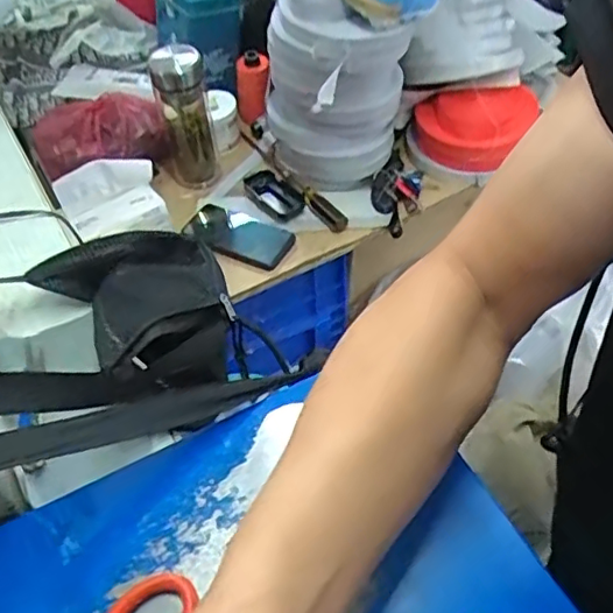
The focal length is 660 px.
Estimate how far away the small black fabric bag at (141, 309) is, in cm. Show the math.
Edges: (25, 274), (288, 371)
Real size: about 21.9 cm
Apparent size = sqrt((288 - 25)^2 + (371 - 274)^2) = 280 px
Distance from the camera = focal length * real size / apparent size = 660 * 21.9 / 280 = 51.6 cm
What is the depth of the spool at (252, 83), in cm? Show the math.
Edges: (251, 50), (251, 124)
Real size: about 12.8 cm
Apparent size = 124 - 50 = 74 px
Distance from the camera = focal length * real size / apparent size = 660 * 12.8 / 74 = 114.2 cm
